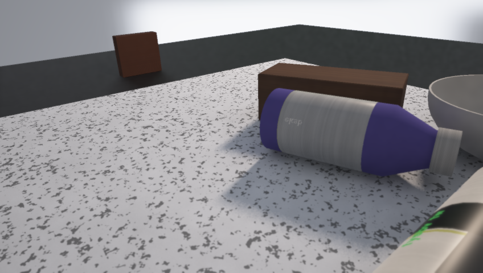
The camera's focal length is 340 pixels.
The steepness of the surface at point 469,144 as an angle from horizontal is 52 degrees.
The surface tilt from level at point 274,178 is 0 degrees.
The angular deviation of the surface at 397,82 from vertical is 90 degrees.
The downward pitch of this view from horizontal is 25 degrees.
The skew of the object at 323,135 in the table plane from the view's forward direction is 57 degrees.
